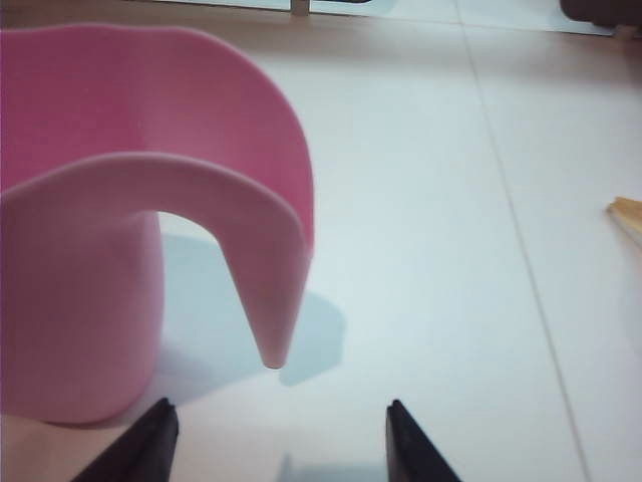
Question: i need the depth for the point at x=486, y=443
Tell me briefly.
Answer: 268 mm.

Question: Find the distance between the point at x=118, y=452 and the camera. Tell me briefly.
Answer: Approximately 77 mm.

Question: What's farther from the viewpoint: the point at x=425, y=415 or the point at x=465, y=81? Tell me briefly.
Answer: Looks like the point at x=465, y=81.

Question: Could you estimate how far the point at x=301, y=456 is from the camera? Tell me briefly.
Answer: Approximately 258 mm.

